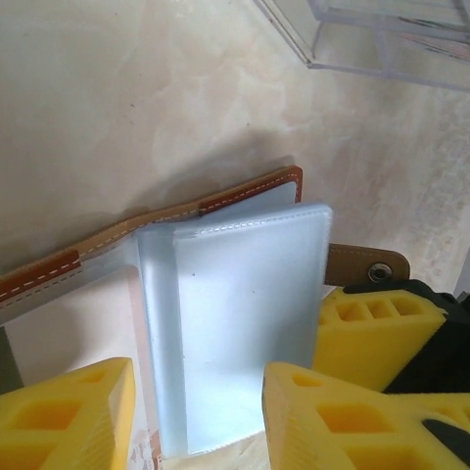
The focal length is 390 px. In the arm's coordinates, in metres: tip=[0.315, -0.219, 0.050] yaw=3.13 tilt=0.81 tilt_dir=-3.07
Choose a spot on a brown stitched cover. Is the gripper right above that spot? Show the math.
Brown stitched cover: at (350, 263)
Spot straight below the gripper: (123, 325)
Offset right in the image ≈ 0.104 m
Offset up in the image ≈ -0.008 m, after correcting for the viewing angle (in raw pixels, the point is above the landing spot)
Image right, in the arm's axes = (cos(yaw), sin(yaw)) = (cos(3.13), sin(3.13)) = (-1.000, 0.012)
Image up, in the arm's axes = (-sin(yaw), cos(yaw)) = (-0.012, -1.000)
Move = offset right × image right + offset up × image up = 0.104 × (-1.000, 0.012) + (-0.008) × (-0.012, -1.000) = (-0.104, 0.009) m
New position = tip + move = (0.315, -0.219) + (-0.104, 0.009) = (0.211, -0.210) m
Length of the move = √((-0.104)² + 0.009²) = 0.104 m
Lined up (within 0.02 m)? 0.104 ≥ 0.02, so no
